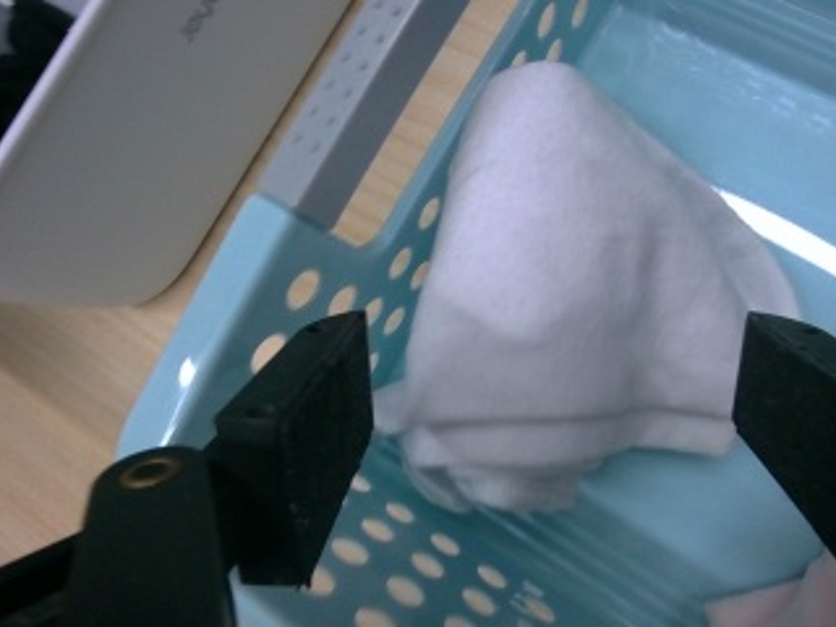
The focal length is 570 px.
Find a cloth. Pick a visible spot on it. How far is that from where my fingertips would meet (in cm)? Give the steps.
Where the fingertips would meet: at (550, 345), depth ~ 11.2 cm
Cloth: at (604, 270), depth ~ 12.2 cm
Ahead = object depth - fingertip depth = 12.2 - 11.2 = 1.0 cm
Right of the fingertips ~ 1.2 cm
Down from the fingertips ~ -1.6 cm
Distance = sqrt(ahead**2 + right**2 + down**2) = sqrt(1.0**2 + 1.2**2 + (-1.6)**2) = 2.2 cm
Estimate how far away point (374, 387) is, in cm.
16.7
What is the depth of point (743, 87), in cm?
17.6
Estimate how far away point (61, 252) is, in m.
0.148
